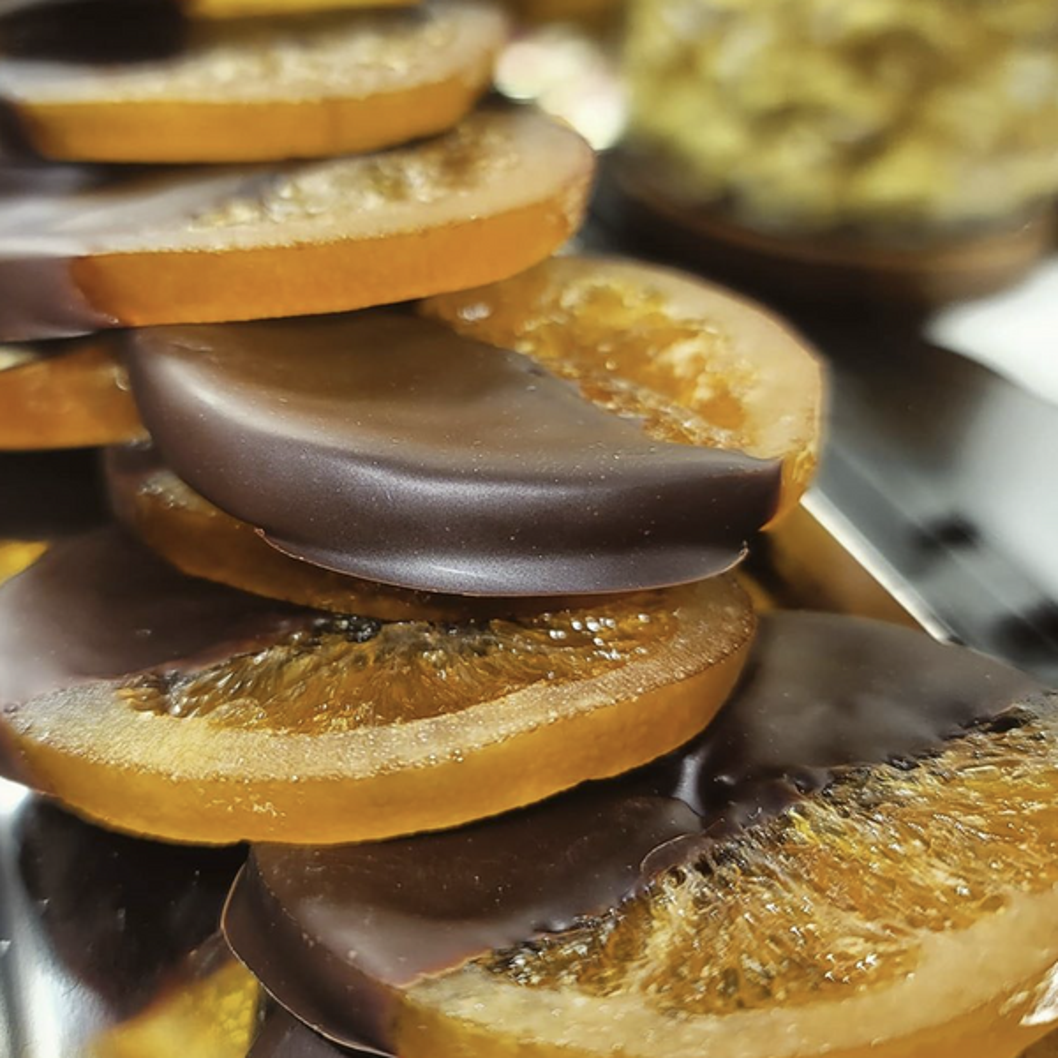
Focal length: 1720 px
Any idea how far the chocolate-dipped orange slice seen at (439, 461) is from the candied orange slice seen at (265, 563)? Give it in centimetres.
2.4 centimetres

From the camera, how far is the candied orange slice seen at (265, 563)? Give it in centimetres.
15.2 centimetres

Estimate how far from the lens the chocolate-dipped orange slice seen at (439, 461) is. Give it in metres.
0.137 metres

